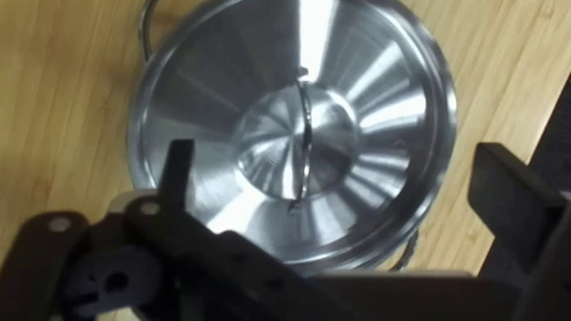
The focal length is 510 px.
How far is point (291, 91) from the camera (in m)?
0.175
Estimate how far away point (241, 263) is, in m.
0.089
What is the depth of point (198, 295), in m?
0.093
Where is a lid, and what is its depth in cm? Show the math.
Pixel: (269, 116)
Edge pixels: (131, 100), (455, 137)
Size in the image = √((455 - 131)² + (137 - 100)²) = 326 px
Actual size ≈ 11.9 cm
Distance from the camera = focal length · actual size / size in the image = 510 · 11.9 / 326 = 18.6 cm
